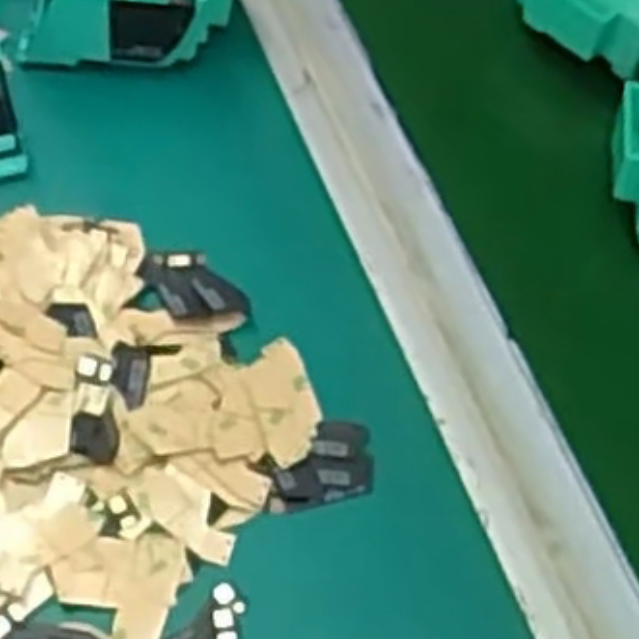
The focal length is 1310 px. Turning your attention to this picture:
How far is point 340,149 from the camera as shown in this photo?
1.607 ft

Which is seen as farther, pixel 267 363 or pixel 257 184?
pixel 257 184

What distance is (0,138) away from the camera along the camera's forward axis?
461 mm

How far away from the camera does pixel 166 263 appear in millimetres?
452

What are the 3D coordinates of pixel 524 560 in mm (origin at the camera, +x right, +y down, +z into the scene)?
(63, 74, 403)

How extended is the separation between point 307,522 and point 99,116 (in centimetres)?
18.7

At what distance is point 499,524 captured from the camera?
41.0cm

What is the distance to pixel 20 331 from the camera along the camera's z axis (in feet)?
1.380

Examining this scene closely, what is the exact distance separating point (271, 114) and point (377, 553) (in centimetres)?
18.5

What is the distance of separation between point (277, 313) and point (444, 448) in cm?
7.3

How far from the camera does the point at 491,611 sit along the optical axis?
39.2cm

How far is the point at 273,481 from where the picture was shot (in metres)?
0.406

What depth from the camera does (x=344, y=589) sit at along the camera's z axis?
15.42 inches

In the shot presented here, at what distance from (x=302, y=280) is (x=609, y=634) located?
0.507ft

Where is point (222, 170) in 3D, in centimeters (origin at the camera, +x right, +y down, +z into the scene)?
(-3.6, -5.5, 48.3)

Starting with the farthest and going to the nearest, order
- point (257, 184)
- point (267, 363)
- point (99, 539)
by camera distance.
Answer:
point (257, 184) > point (267, 363) > point (99, 539)

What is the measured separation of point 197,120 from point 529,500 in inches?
7.62

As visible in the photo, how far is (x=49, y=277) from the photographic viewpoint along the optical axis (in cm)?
43.7

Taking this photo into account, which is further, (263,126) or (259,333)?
(263,126)

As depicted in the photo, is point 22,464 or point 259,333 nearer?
point 22,464

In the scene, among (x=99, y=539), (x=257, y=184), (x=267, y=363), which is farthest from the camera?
(x=257, y=184)

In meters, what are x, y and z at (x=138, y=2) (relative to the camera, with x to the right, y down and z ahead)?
(-0.066, -0.115, 0.479)
